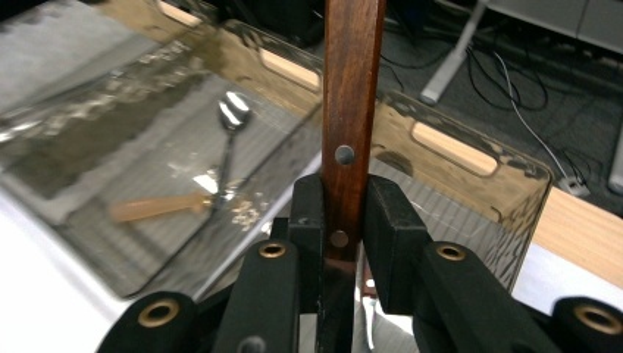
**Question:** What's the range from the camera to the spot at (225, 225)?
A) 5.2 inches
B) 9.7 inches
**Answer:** B

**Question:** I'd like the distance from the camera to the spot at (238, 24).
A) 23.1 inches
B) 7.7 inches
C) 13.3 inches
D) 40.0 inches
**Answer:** C

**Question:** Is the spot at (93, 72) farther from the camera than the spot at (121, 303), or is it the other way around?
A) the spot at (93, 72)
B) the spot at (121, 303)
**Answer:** A

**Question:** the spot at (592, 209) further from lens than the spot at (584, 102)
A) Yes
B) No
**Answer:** B

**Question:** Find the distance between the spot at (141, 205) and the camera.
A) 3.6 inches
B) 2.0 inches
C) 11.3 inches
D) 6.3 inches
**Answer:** C

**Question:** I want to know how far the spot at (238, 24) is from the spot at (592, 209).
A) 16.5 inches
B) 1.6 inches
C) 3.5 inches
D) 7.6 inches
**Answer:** A

